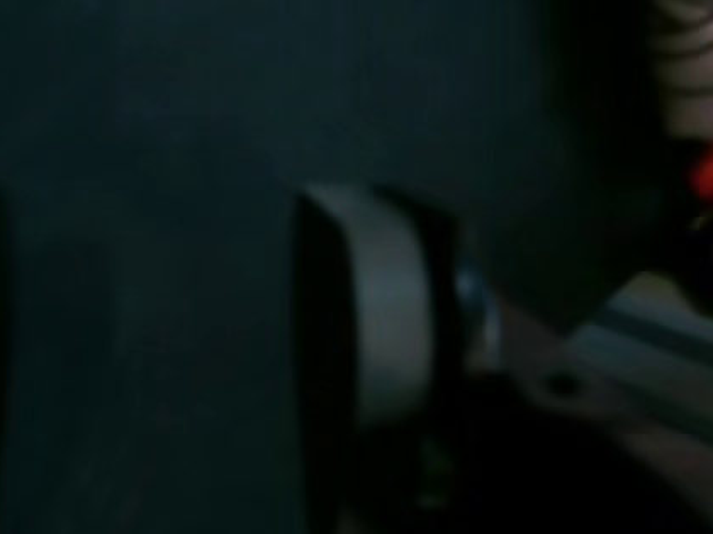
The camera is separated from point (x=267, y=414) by 0.174 m.
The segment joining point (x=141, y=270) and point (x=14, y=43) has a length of 0.042 m.
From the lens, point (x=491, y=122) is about 0.190 m away.
